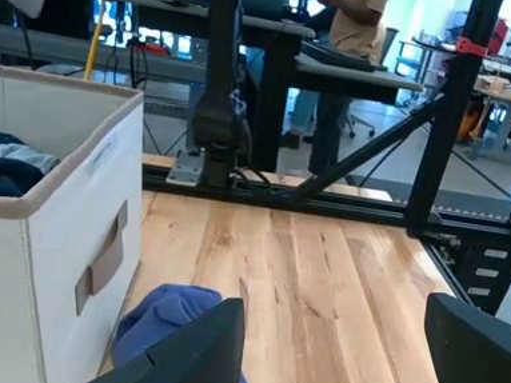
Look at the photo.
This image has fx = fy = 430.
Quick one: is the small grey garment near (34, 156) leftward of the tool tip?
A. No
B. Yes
B.
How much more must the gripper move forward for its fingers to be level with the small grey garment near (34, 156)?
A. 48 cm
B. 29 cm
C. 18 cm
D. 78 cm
B.
